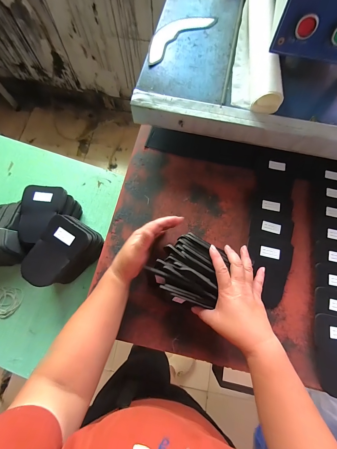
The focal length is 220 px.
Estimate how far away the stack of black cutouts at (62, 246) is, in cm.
48.7
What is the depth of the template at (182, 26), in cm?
48.1
